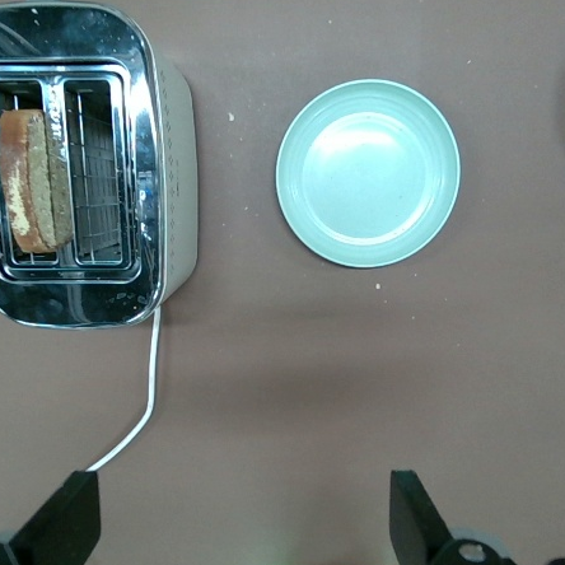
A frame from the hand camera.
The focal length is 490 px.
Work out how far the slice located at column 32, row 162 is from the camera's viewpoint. 34.5 cm.
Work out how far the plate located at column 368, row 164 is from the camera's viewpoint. 54.4 cm.
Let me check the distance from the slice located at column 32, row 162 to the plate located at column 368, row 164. 34.2 cm.
